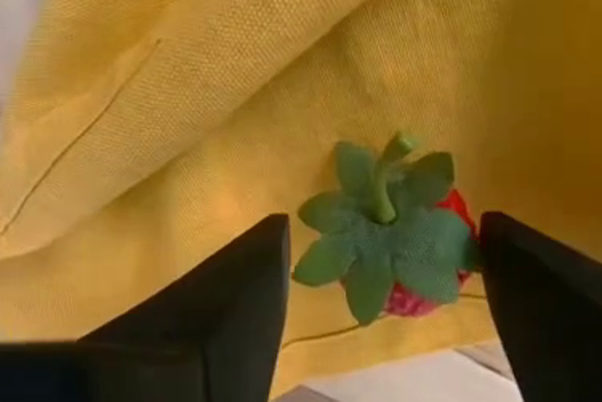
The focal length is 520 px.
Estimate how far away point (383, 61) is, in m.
0.110
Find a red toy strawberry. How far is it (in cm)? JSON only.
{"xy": [394, 247], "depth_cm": 10.6}
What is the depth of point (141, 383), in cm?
4.4
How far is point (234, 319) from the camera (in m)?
0.068
